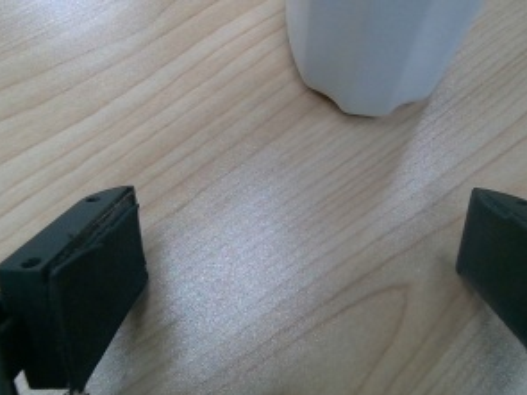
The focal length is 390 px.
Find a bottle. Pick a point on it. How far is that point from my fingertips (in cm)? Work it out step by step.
Where the fingertips would meet: pixel (311, 221), depth ≈ 11.2 cm
Bottle: pixel (372, 47), depth ≈ 9.8 cm
Ahead = object depth − fingertip depth = 9.8 − 11.2 = -1.4 cm
Right of the fingertips ≈ 1.4 cm
Down from the fingertips ≈ -4.4 cm
Straight-line distance = √(ahead² + right² + down²) = √((-1.4)² + 1.4² + (-4.4)²) = 4.8 cm
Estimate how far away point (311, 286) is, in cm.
10.0
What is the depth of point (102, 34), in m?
0.135
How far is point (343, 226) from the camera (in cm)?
10.7
